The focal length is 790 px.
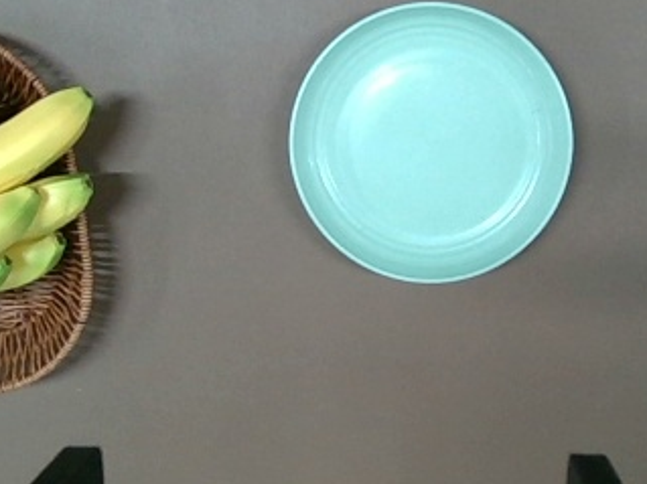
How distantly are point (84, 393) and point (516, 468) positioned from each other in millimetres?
352

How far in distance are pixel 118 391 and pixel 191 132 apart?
0.725 feet

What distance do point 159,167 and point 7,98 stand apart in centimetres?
11.8

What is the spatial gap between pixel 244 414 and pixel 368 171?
0.22 metres

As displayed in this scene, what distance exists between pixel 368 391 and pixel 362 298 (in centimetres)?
7.7

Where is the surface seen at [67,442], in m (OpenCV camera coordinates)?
(-0.208, 0.164, 0.671)

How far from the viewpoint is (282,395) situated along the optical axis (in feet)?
2.08

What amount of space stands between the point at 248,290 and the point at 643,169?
311 mm

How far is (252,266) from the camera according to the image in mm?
612

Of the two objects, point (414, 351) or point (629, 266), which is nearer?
point (629, 266)

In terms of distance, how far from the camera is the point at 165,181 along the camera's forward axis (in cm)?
60.6

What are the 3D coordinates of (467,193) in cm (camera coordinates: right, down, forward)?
(10.5, -3.6, 56.7)

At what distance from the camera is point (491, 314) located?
1.952 ft

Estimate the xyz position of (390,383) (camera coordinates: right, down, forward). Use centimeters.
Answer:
(5.3, 11.0, 61.9)

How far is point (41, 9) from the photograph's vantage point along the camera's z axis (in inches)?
23.10

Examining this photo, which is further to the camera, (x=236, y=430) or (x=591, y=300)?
(x=236, y=430)

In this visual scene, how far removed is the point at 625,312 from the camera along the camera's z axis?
1.903 feet

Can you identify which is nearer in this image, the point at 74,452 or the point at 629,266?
the point at 74,452

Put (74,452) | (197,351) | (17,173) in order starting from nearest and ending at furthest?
(74,452), (17,173), (197,351)

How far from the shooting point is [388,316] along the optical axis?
607mm

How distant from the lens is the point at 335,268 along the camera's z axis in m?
0.60

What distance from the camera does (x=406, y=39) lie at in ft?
1.79

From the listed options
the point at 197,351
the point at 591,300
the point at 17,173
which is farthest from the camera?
the point at 197,351
